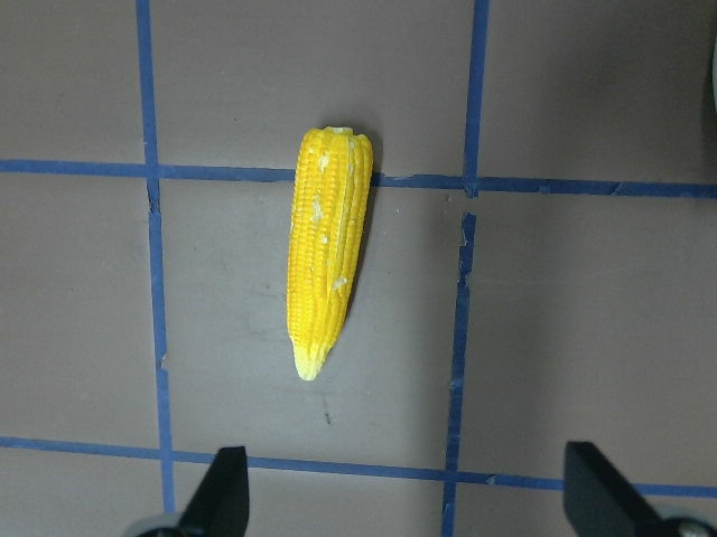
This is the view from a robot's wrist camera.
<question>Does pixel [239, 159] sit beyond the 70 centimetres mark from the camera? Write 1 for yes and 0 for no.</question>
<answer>0</answer>
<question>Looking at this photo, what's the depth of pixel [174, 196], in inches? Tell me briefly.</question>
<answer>From the lens, pixel [174, 196] is about 15.5 inches away.</answer>
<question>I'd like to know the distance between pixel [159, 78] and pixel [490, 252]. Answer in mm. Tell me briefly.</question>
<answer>Pixel [159, 78] and pixel [490, 252] sit about 272 millimetres from each other.</answer>
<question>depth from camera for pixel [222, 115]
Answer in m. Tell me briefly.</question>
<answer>The estimated depth of pixel [222, 115] from the camera is 0.378 metres.</answer>
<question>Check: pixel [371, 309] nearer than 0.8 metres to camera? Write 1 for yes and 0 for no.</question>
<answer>1</answer>
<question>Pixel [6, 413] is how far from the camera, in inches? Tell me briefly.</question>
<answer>The distance between the lens and pixel [6, 413] is 17.5 inches.</answer>
